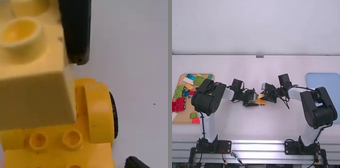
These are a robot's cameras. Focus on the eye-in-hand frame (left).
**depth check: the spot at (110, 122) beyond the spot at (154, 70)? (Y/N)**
N

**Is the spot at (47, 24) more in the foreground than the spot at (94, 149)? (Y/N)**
Y

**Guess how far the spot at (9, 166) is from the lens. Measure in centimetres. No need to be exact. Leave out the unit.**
8

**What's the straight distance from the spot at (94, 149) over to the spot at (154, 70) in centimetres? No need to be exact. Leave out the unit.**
9

